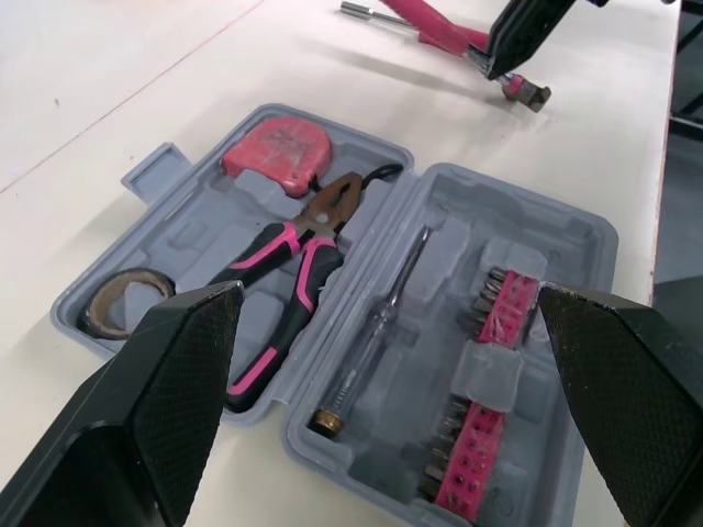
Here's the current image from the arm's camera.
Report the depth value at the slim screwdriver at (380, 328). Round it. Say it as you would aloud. Twenty-two centimetres.
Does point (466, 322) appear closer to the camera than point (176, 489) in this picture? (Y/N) N.
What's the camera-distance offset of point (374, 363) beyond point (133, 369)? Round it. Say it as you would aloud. Fifteen centimetres.
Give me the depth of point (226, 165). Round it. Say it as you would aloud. Twenty-eight centimetres.
